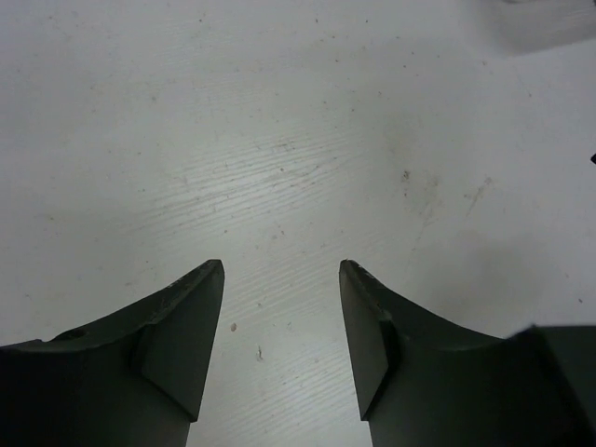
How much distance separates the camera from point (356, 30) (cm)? 33 centimetres
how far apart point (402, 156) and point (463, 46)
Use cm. 15 centimetres
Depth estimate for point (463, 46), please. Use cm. 38 centimetres
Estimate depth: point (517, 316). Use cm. 35 centimetres
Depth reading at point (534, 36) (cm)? 41 centimetres
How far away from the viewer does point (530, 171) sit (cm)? 38 centimetres
